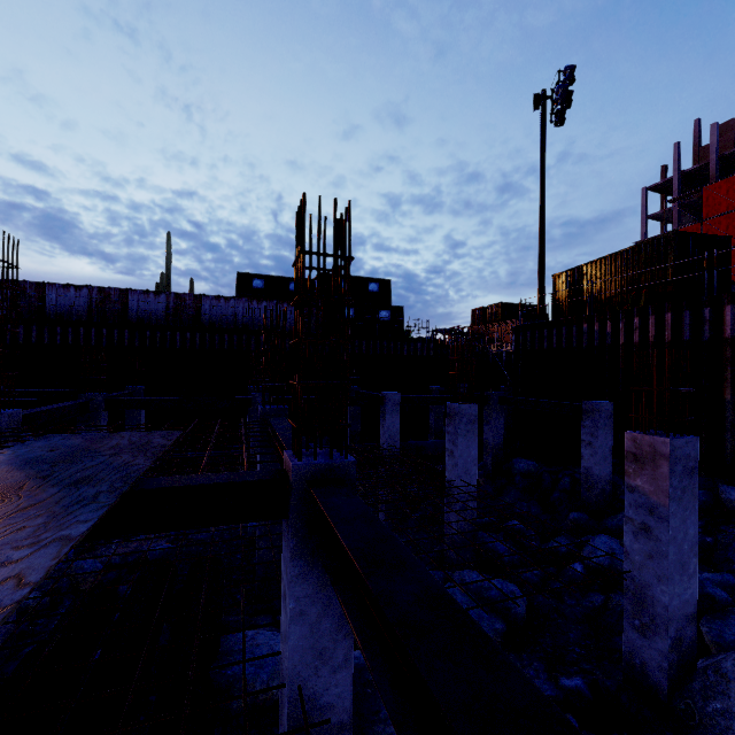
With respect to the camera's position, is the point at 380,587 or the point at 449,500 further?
the point at 449,500

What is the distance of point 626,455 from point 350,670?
4741 millimetres

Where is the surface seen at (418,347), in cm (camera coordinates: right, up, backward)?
(355, 140, -2553)

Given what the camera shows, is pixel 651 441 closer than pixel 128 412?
Yes

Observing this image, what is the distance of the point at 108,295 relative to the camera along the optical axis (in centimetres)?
2164

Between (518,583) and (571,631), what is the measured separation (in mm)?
1776

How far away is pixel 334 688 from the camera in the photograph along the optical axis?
3.39 metres

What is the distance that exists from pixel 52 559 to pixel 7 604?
0.36 meters

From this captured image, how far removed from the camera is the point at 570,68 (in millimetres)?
16203

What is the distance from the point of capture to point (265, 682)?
15.0 ft

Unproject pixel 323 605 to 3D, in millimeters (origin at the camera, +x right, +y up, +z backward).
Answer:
(-404, -2178, -3359)

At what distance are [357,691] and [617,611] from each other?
19.2ft

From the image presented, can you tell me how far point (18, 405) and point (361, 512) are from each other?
13115 mm

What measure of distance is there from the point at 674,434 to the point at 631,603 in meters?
2.57

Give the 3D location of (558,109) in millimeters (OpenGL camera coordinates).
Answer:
(9309, 12551, -17891)

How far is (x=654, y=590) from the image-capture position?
507 cm

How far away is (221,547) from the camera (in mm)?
10680

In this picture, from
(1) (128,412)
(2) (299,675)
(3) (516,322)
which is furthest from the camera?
(3) (516,322)

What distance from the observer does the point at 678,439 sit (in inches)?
196

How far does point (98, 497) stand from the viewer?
2.65 meters

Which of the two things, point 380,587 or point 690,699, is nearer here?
point 380,587

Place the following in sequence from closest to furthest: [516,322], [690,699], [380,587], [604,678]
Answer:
[380,587] < [690,699] < [604,678] < [516,322]

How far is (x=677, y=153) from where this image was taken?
47344 millimetres
